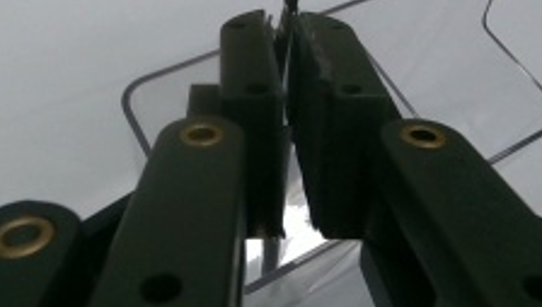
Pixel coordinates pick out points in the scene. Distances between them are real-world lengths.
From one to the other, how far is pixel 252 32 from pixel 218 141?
0.124 feet

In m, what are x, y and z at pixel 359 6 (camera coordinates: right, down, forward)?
(0.028, -0.047, 0.163)

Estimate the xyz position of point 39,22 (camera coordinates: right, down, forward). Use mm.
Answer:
(-119, -67, 260)

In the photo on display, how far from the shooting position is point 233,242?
0.203 feet

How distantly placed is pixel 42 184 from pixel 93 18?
95mm

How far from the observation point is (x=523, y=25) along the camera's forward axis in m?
0.31

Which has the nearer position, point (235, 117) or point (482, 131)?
point (235, 117)

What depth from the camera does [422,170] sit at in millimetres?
74

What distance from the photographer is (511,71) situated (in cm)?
19.1

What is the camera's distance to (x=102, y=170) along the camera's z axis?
0.758ft

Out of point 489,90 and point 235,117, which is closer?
point 235,117

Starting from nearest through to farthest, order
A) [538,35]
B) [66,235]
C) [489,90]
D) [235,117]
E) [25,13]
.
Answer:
[66,235], [235,117], [489,90], [25,13], [538,35]

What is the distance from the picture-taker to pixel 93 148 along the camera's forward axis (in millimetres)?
235

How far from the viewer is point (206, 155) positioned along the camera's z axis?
0.08 meters

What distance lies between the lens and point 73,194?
0.735 ft

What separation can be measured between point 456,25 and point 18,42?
204mm

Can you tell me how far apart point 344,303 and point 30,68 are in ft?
0.59
